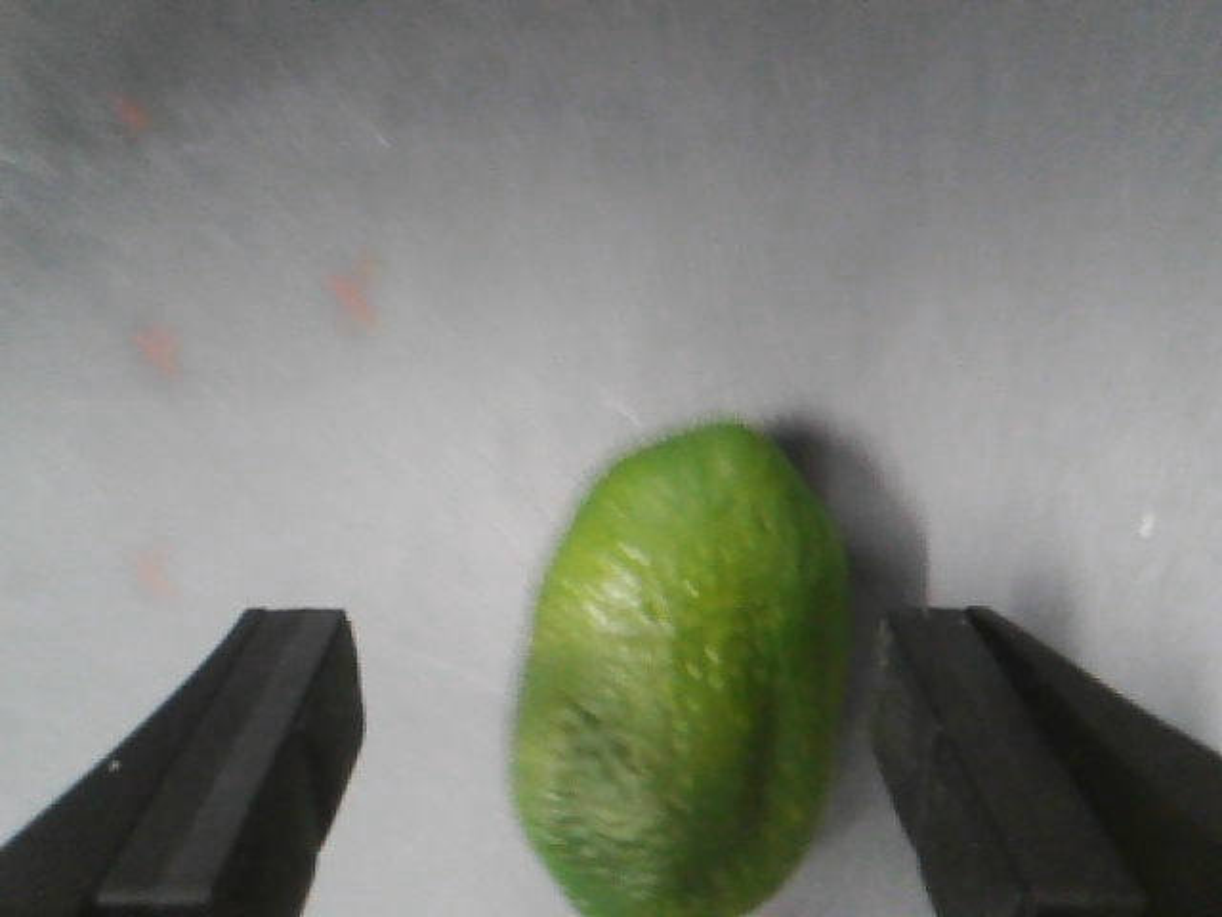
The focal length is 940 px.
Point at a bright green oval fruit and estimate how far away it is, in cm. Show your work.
Location: (684, 677)
Edge pixels: (530, 651), (840, 695)
Size in the image = √((840 - 530)² + (695 - 651)²) = 313 px
Actual size ≈ 4.8 cm
Distance from the camera = focal length · actual size / size in the image = 940 · 4.8 / 313 = 14.4 cm
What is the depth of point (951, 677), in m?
0.10
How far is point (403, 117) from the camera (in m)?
0.21
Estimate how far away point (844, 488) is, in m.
0.17
